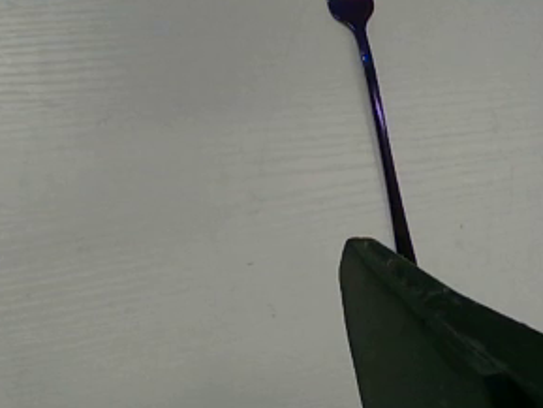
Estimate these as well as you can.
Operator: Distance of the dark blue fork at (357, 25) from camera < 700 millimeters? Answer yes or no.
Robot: yes
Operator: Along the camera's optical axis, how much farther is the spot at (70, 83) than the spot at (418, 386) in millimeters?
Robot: roughly 217 millimeters
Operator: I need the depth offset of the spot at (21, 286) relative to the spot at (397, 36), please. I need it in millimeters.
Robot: roughly -54 millimeters
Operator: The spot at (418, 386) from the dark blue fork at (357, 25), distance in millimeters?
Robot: roughly 279 millimeters
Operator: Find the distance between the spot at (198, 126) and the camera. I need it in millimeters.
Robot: roughly 339 millimeters
